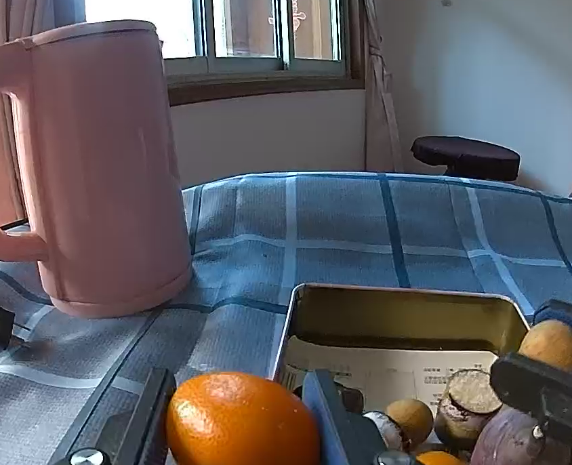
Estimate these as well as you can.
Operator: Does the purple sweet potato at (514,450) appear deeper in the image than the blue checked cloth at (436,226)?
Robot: No.
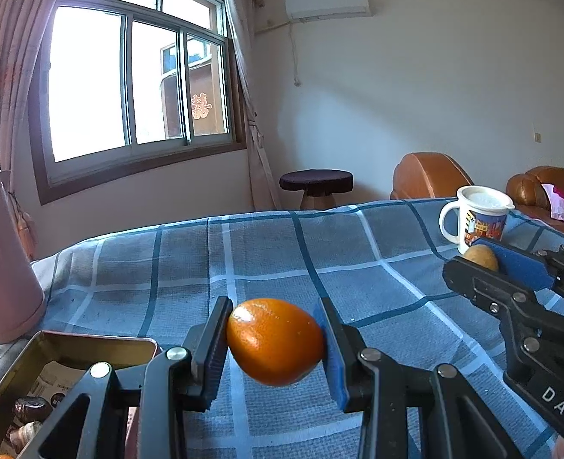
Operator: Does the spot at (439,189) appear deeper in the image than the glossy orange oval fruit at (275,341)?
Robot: Yes.
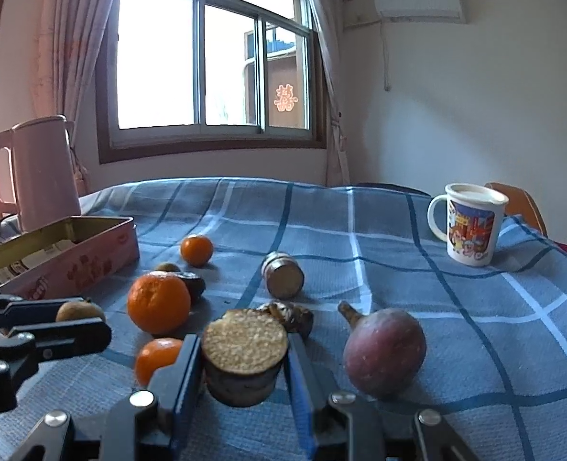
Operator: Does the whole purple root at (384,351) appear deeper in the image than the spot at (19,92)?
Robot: No.
